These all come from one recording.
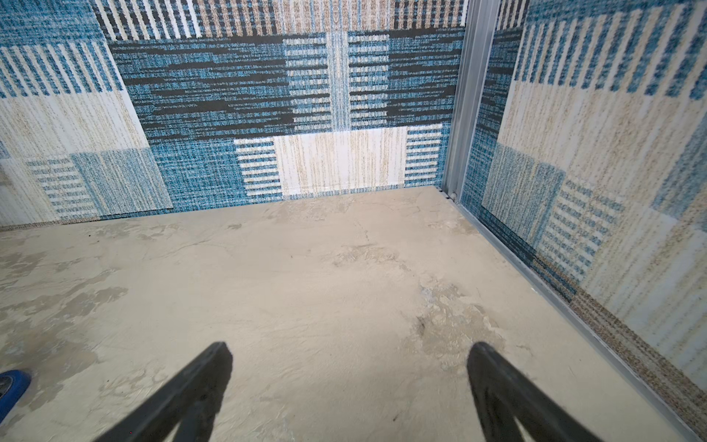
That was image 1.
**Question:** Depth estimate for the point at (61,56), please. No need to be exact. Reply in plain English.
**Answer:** Roughly 36 centimeters from the viewpoint.

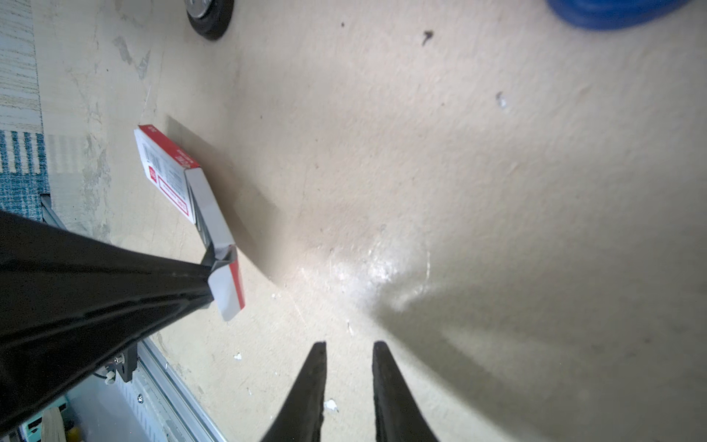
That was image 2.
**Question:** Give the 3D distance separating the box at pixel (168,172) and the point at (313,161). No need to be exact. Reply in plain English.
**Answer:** Best guess: 10 centimeters.

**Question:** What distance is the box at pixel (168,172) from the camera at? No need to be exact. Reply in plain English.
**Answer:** The box at pixel (168,172) sits about 16 centimeters away.

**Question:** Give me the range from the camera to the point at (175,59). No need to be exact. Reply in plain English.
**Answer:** It's roughly 17 centimeters from the lens.

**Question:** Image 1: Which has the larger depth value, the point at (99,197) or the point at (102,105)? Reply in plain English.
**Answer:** The point at (99,197), by depth.

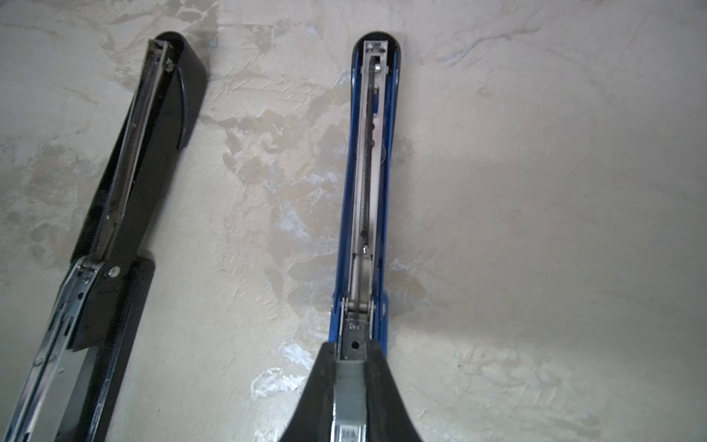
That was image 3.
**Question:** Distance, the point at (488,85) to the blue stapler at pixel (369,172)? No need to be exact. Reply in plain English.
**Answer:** ~9 centimeters

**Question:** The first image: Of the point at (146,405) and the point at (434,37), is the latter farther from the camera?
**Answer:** Yes

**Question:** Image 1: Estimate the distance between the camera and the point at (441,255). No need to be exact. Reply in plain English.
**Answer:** Looks like 33 centimeters.

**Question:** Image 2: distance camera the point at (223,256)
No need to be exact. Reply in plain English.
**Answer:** Roughly 12 centimeters from the viewpoint.

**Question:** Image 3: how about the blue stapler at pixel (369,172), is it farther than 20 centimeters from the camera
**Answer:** No

